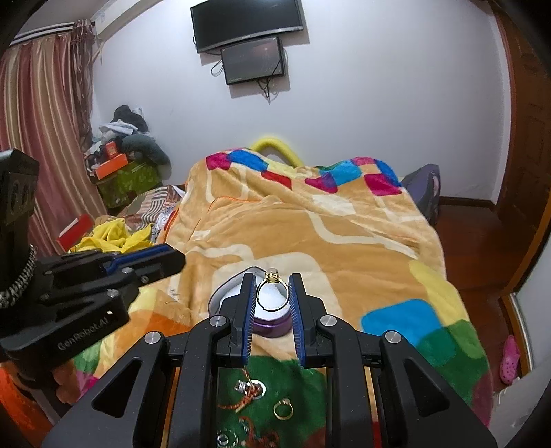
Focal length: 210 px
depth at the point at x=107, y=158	122 centimeters
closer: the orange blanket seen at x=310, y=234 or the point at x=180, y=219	the orange blanket seen at x=310, y=234
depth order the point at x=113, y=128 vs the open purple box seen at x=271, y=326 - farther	the point at x=113, y=128
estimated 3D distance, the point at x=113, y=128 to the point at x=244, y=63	117 centimeters
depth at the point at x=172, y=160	167 centimeters
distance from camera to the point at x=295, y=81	114 centimeters
